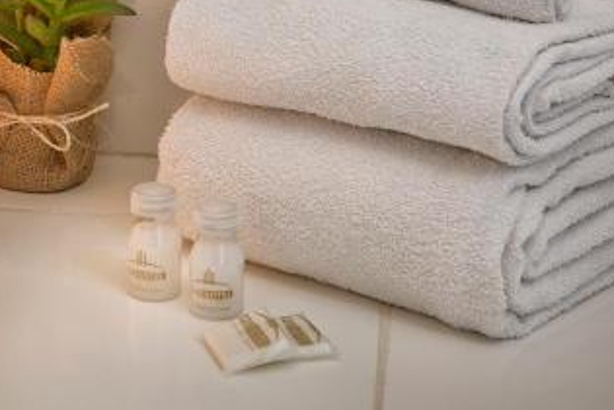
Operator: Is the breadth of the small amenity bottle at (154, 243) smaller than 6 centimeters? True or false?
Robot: true
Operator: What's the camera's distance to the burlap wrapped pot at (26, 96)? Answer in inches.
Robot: It's roughly 60.3 inches from the lens.
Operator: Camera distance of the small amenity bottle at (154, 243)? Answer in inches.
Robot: That's 55.9 inches.
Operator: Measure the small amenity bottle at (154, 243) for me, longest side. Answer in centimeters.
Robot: Estimated 6.1 centimeters.
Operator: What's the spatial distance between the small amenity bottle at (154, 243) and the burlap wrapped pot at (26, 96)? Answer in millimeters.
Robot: They're about 152 millimeters apart.
